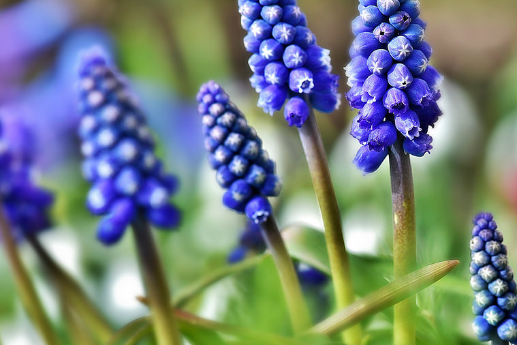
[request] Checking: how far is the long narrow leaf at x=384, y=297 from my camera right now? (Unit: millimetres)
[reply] Around 227 millimeters.
